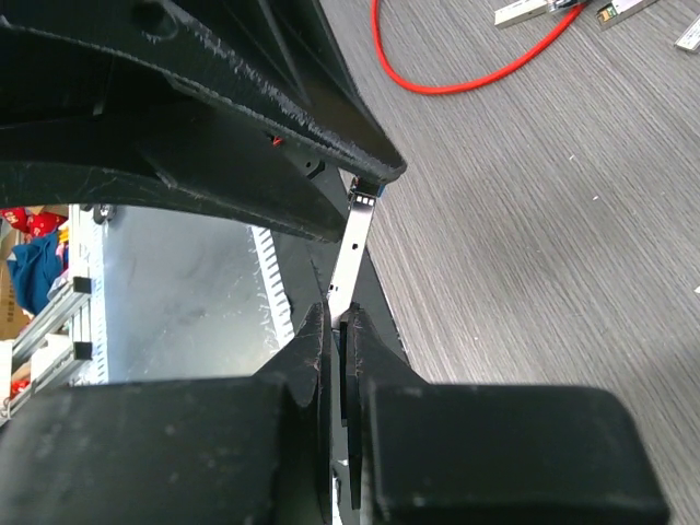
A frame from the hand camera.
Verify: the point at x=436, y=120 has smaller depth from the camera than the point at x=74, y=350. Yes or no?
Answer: yes
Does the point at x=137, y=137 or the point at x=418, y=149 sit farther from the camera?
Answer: point at x=418, y=149
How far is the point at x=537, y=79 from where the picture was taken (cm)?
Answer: 32
